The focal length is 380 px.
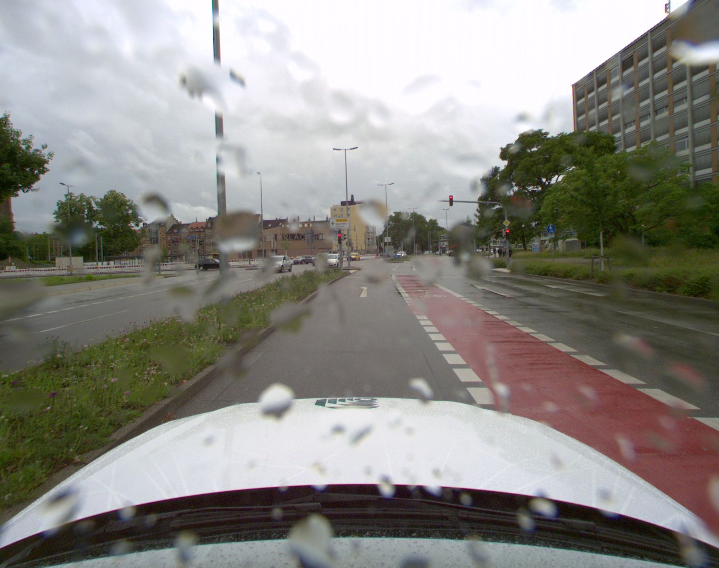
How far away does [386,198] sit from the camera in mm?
59174

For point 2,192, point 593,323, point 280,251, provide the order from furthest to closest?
point 280,251, point 2,192, point 593,323

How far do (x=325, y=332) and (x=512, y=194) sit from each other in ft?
191

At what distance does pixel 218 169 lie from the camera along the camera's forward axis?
311 inches

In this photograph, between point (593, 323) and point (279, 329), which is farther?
point (593, 323)

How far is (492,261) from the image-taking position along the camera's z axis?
3366cm

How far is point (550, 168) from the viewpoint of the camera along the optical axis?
54172mm

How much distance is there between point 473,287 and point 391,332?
32.3ft

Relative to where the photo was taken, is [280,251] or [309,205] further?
[280,251]

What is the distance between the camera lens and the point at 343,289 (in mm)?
15698

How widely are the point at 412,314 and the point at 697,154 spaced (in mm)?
73713

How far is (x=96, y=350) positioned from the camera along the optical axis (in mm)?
4943

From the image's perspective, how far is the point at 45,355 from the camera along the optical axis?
472cm

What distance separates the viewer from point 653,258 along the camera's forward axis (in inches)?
932

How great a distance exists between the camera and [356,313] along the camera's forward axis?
9.79 m

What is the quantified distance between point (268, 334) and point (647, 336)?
22.2 ft

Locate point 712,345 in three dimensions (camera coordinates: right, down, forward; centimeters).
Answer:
(555, 94, 637)

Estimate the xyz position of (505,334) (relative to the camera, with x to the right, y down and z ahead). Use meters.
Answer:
(2.61, 0.89, 7.11)

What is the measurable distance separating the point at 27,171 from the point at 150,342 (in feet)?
77.8

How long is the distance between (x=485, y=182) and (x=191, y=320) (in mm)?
67377

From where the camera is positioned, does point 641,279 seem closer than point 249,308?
No

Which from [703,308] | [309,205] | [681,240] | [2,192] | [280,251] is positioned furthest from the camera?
[280,251]

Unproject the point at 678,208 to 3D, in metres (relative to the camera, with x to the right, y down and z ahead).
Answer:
(20.69, -4.92, 25.48)
